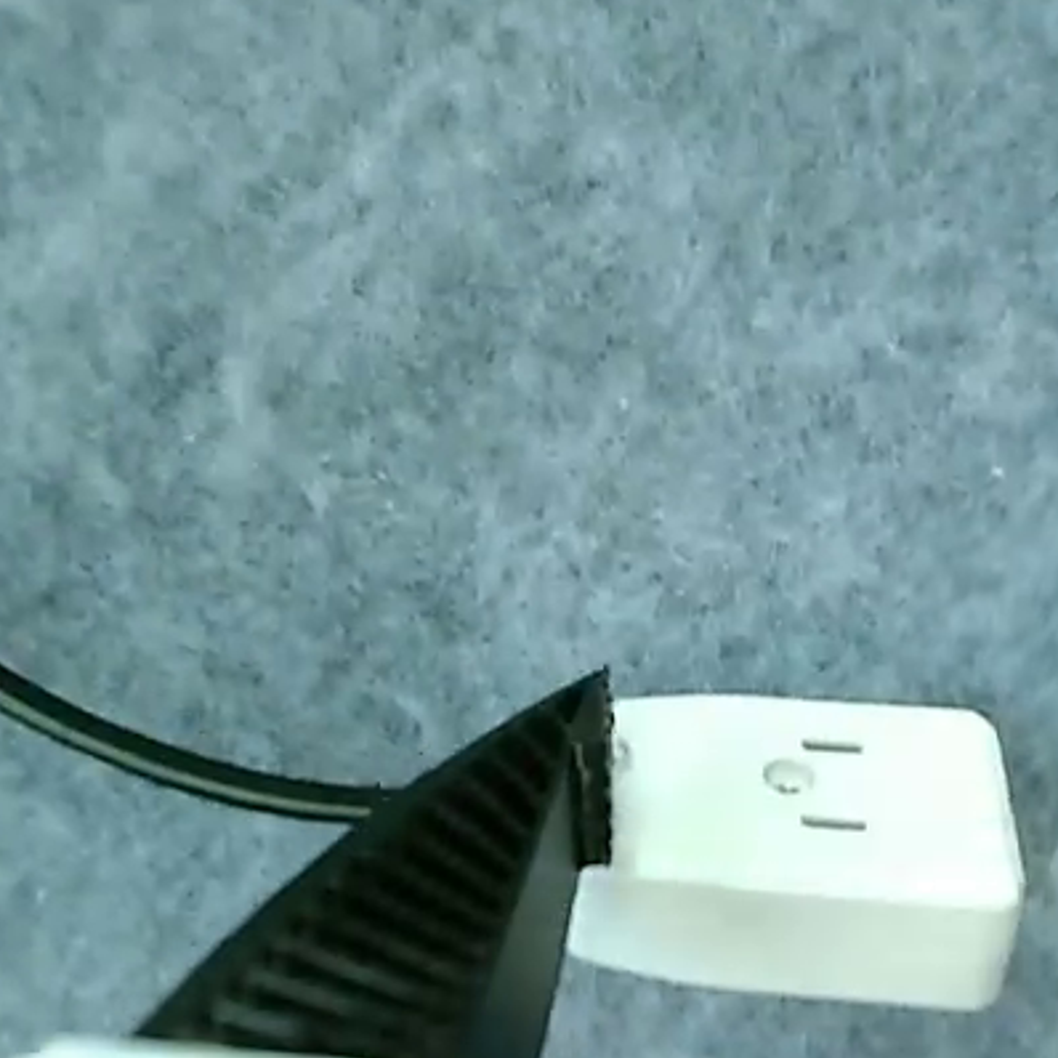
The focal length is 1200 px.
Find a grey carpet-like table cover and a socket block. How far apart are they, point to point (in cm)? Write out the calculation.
Grey carpet-like table cover: at (626, 224), depth ≈ 13.0 cm
Socket block: at (796, 849), depth ≈ 12.7 cm
Difference across the image ≈ 6.9 cm
Depth difference = 13.0 − 12.7 = 0.3 cm
Straight-line distance = √(difference across the image² + depth difference²) = √(6.9² + 0.3²) = 6.9 cm
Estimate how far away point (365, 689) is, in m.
0.151
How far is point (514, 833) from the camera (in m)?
0.105
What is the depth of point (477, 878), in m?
0.099
